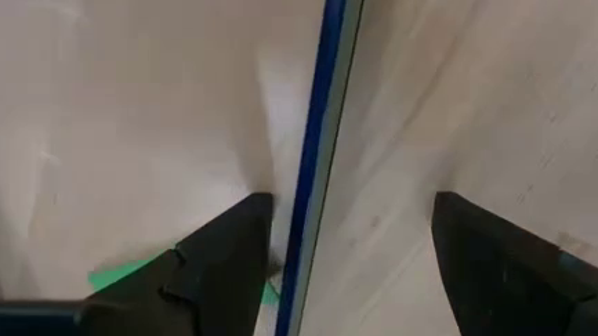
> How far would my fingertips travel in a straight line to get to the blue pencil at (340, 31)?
52 mm
